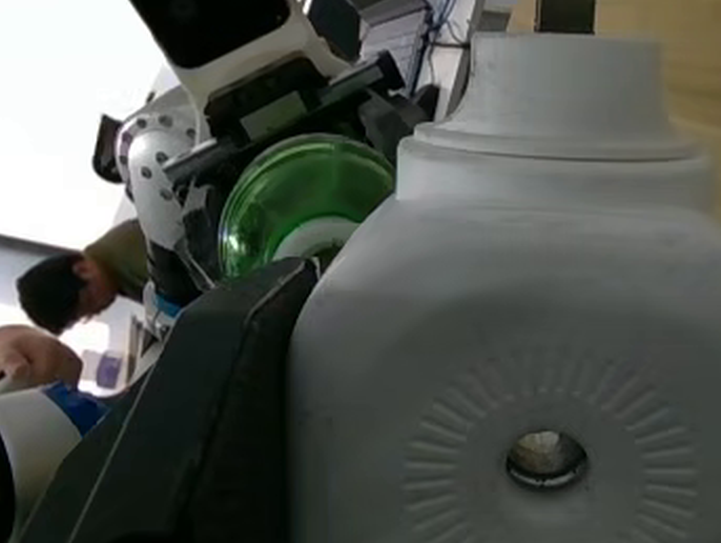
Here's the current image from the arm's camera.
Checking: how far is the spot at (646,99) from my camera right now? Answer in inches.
3.3 inches.
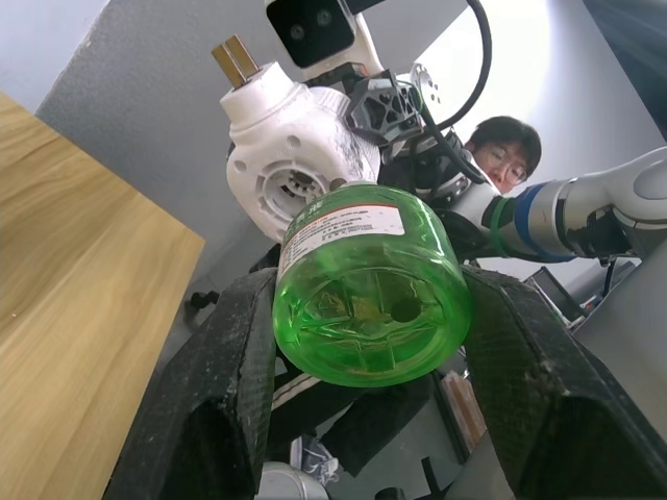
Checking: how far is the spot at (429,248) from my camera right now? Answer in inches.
3.3 inches.
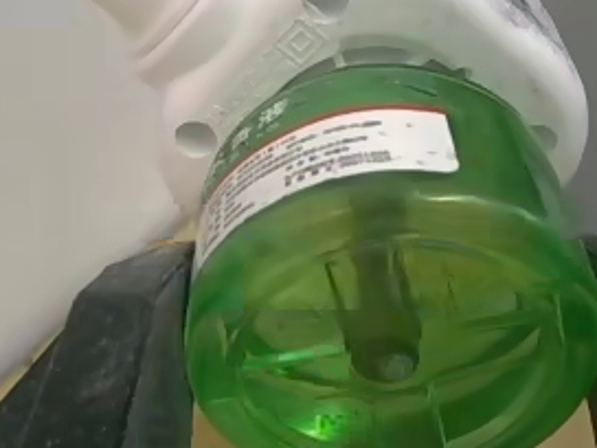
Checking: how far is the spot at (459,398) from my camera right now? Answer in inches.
3.5 inches.
